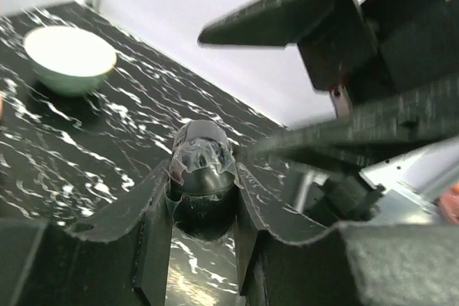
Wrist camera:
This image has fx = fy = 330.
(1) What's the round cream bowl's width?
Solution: About 0.16 m.
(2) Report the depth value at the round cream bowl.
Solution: About 0.63 m.
